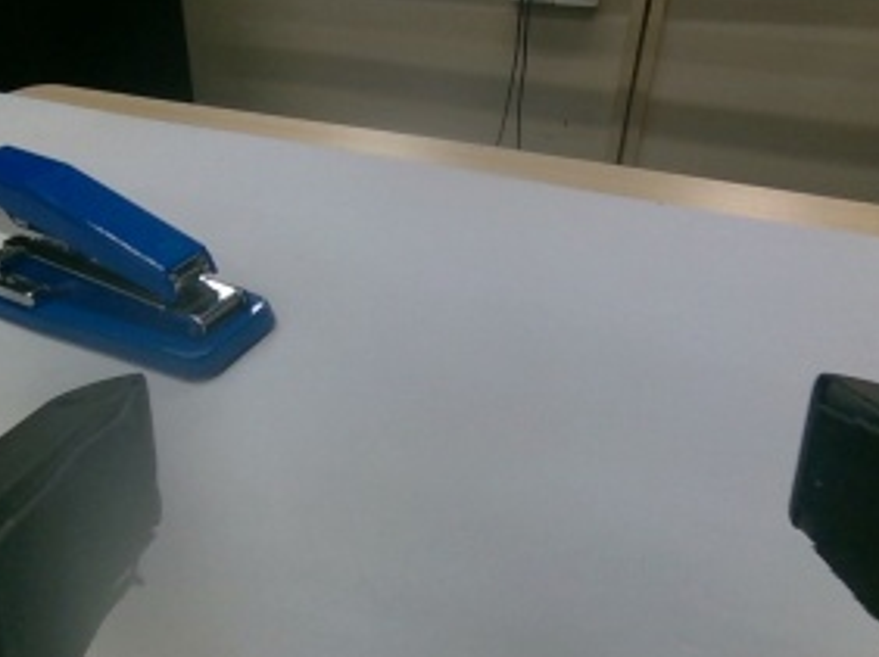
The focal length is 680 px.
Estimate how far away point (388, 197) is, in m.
0.38
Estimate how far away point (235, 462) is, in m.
0.22
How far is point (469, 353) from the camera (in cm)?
26.2
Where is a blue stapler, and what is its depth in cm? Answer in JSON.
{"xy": [98, 275], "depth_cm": 26.5}
